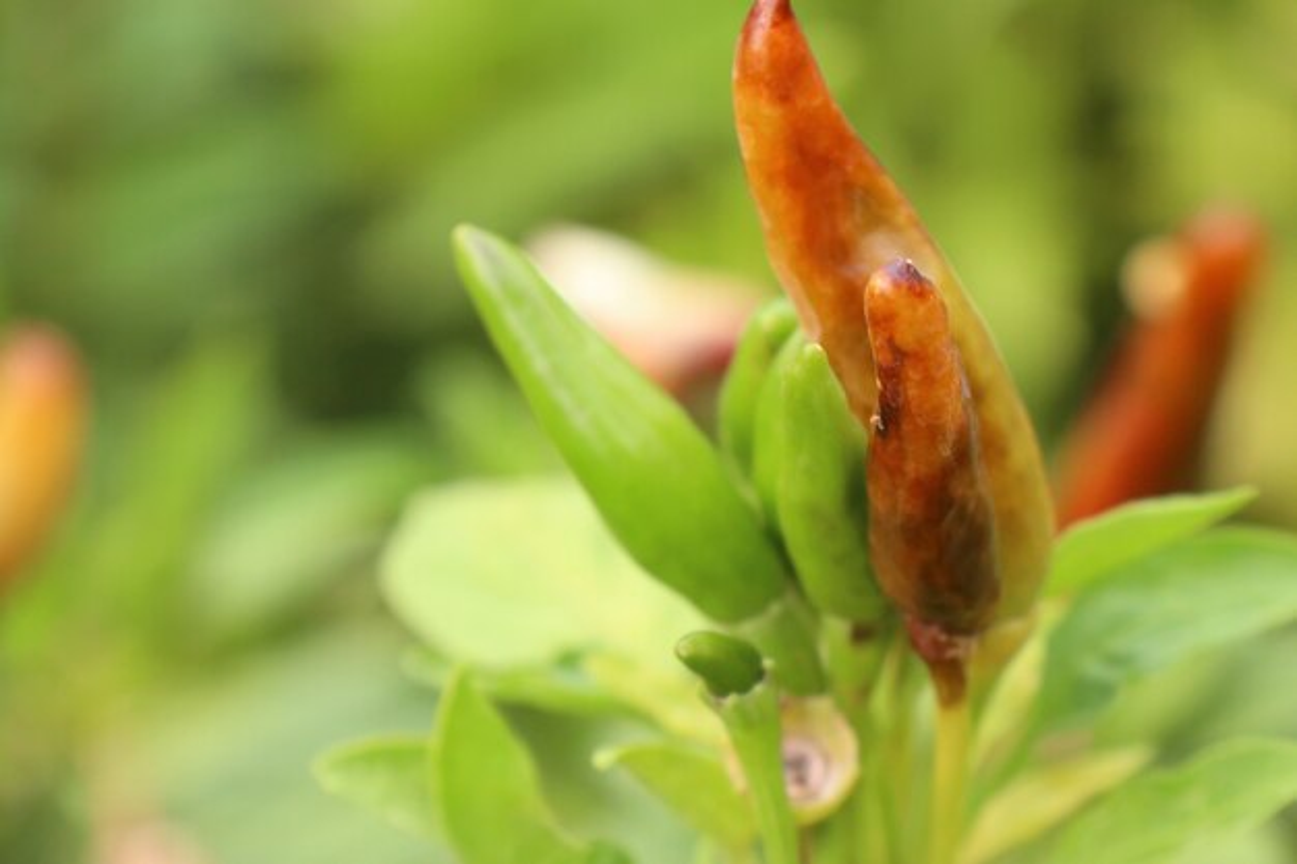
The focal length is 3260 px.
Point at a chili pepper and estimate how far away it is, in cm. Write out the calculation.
Pixel: (927, 473)
Edge pixels: (902, 262), (952, 672)
Apparent size = √((952 - 902)² + (672 - 262)²) = 413 px
Actual size ≈ 2.3 cm
Depth = focal length × actual size / apparent size = 3260 × 2.3 / 413 = 18.2 cm
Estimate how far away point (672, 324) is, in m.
0.30
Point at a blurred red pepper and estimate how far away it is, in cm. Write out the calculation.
Pixel: (1161, 367)
Edge pixels: (1065, 525), (1231, 214)
Apparent size = √((1231 - 1065)² + (525 - 214)²) = 353 px
Actual size ≈ 2.9 cm
Depth = focal length × actual size / apparent size = 3260 × 2.9 / 353 = 26.8 cm
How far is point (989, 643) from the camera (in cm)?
19.3
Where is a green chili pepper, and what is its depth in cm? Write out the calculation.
Pixel: (624, 442)
Edge pixels: (458, 231), (761, 608)
Apparent size = √((761 - 458)² + (608 - 231)²) = 484 px
Actual size ≈ 2.8 cm
Depth = focal length × actual size / apparent size = 3260 × 2.8 / 484 = 18.9 cm
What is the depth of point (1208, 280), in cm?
25.1
